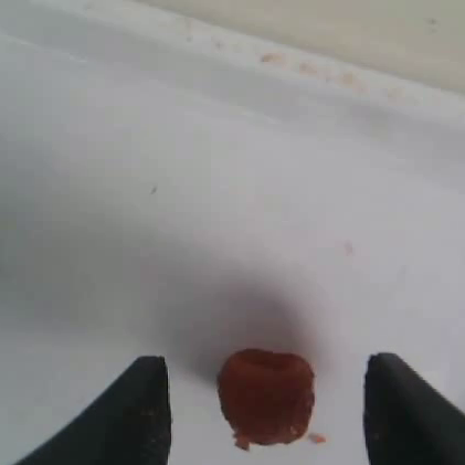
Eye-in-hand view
fingertip-to-loose date at [265, 394] distance: 6mm.
